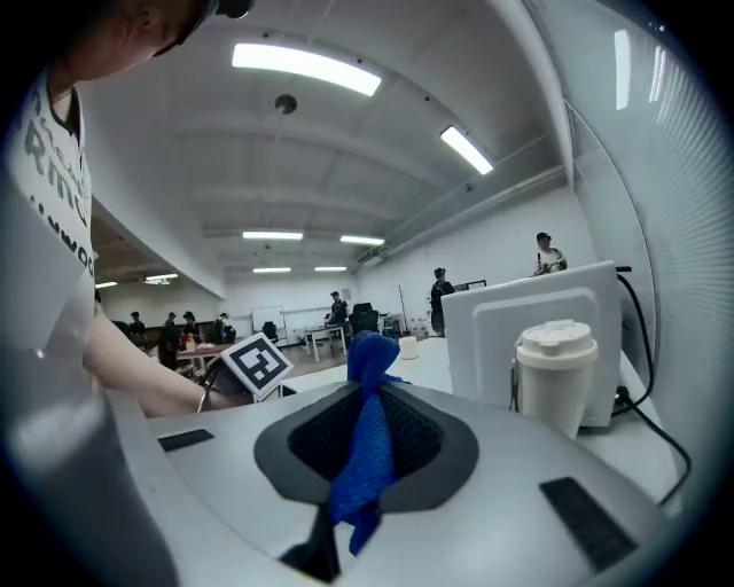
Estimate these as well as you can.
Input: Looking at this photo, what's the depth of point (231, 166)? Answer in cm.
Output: It's about 194.0 cm away.
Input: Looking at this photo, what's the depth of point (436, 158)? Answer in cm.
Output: It's about 256.6 cm away.
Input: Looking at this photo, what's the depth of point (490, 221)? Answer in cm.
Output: It's about 301.0 cm away.
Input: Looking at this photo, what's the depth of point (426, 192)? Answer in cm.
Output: It's about 351.3 cm away.
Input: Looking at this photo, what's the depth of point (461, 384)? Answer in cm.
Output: It's about 30.3 cm away.
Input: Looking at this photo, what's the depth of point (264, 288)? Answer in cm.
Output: It's about 521.8 cm away.
